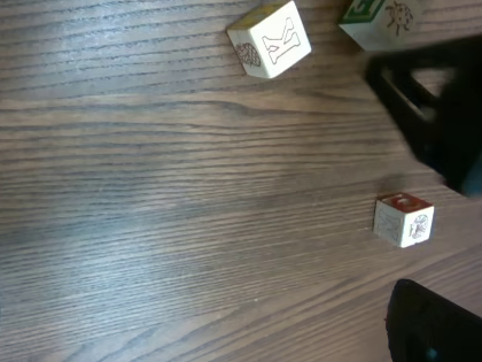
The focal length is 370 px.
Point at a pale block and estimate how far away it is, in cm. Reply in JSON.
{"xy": [404, 213], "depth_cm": 28.0}
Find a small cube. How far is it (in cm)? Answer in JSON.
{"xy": [381, 18], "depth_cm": 21.6}
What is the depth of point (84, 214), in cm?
22.0
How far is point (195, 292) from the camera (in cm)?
26.8
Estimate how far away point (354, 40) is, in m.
0.250
